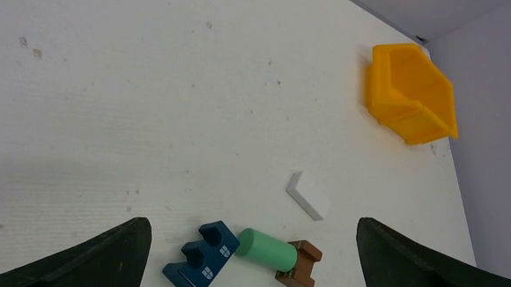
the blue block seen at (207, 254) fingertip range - 5.7 inches
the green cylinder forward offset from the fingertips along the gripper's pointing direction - 3.6 inches
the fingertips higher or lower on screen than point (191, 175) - lower
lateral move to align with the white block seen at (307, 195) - 2.2 inches to the right
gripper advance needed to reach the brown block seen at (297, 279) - 3.1 inches
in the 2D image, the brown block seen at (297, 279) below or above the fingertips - below
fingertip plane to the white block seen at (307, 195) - 7.2 inches
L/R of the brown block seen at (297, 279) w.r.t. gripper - right
